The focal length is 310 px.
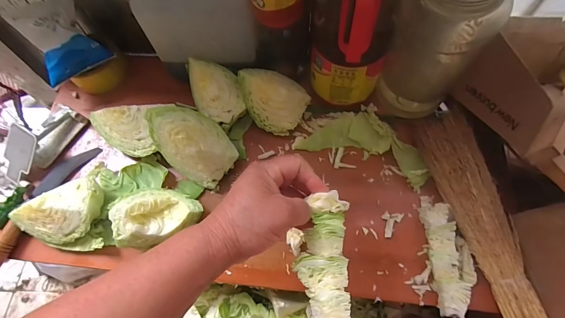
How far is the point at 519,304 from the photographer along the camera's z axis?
37.3 centimetres

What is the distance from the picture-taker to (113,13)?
53.5 centimetres

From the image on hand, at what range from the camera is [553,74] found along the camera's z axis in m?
0.523

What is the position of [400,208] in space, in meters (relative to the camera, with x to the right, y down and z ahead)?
(0.177, 0.074, 0.461)

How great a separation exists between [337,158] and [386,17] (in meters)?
0.212

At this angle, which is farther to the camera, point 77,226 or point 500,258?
point 77,226

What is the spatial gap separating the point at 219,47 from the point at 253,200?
31.0 cm

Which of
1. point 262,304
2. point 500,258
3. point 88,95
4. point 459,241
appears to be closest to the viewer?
point 500,258

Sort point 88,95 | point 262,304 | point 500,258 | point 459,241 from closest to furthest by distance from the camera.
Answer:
point 500,258 → point 459,241 → point 262,304 → point 88,95

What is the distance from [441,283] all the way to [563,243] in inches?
5.68

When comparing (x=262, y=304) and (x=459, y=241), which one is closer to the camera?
(x=459, y=241)

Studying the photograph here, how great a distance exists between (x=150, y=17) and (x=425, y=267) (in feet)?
1.723

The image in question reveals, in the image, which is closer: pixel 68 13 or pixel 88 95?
pixel 68 13

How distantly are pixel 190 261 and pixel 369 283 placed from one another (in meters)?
0.281

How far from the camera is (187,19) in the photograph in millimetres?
446

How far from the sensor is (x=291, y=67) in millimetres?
552

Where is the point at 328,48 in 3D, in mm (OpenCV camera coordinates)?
(63, -150, 420)

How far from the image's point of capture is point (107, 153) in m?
0.529

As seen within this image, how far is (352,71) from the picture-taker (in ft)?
1.410

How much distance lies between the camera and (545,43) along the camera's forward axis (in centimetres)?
46.7

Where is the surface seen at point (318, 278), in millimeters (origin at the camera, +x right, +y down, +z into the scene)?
(33, 110, 283)

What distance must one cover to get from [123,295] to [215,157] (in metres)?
0.263

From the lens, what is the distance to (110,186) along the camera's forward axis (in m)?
0.493
